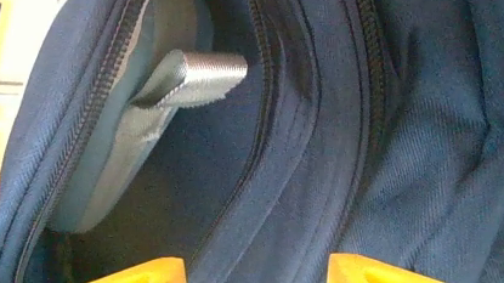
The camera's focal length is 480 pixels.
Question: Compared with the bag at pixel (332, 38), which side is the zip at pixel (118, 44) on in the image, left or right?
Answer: Left.

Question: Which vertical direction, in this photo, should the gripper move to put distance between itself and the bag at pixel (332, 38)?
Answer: Down.

